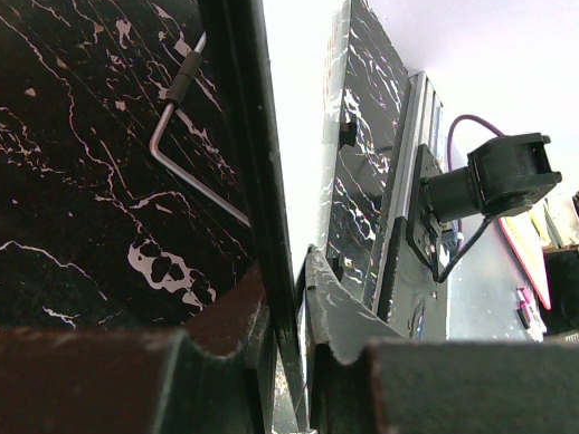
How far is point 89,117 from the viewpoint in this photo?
23.5 centimetres

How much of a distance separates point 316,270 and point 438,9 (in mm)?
696

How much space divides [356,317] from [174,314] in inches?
6.77

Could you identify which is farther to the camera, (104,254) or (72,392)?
(104,254)

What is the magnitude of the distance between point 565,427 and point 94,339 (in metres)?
0.035

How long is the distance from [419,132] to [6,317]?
1.927 feet

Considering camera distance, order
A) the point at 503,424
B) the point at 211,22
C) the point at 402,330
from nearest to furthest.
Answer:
the point at 503,424
the point at 211,22
the point at 402,330

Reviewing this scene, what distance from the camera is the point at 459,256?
21.88 inches

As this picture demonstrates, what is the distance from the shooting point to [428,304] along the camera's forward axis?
0.499 meters

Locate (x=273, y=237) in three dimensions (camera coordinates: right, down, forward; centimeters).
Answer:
(-0.3, 0.4, 8.2)

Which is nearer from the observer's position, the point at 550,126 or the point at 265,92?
the point at 265,92

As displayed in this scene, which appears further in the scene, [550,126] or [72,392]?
[550,126]

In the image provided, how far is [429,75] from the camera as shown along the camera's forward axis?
30.34 inches

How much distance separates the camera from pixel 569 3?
63.8 cm

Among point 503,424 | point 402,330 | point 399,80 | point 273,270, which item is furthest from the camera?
point 399,80

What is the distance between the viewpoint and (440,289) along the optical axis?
54.0 cm

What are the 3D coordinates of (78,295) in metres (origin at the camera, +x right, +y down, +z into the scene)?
(-0.099, 0.037, 0.206)

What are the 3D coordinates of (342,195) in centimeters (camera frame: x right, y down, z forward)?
(5.1, -2.1, 42.2)

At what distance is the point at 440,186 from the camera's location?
0.548 metres

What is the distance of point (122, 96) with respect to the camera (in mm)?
255

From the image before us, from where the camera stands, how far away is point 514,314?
78.4 centimetres

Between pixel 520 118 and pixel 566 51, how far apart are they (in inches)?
5.50
